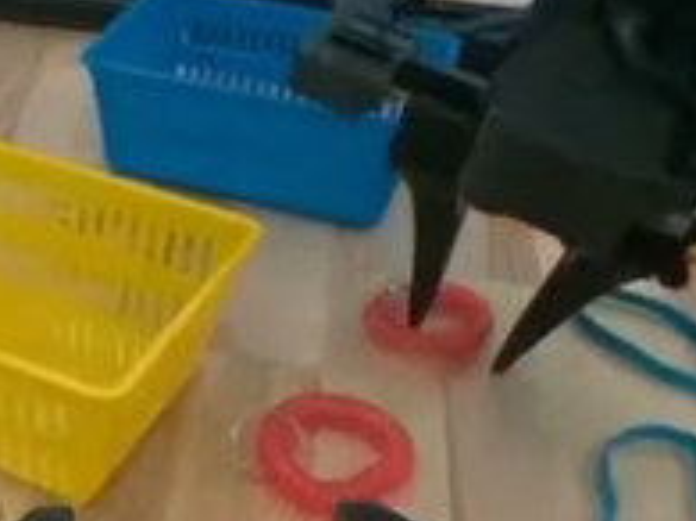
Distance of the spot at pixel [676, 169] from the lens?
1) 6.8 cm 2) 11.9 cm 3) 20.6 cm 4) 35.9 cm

4)

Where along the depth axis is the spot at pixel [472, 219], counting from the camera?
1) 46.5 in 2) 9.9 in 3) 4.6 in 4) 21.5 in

4)

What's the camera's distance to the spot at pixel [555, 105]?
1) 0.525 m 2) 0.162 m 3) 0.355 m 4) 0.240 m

3)

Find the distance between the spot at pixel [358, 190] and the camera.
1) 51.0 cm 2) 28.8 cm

1)

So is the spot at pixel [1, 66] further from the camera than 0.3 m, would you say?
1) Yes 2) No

1)

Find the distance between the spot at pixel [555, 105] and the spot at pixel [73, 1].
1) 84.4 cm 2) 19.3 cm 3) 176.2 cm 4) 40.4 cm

4)

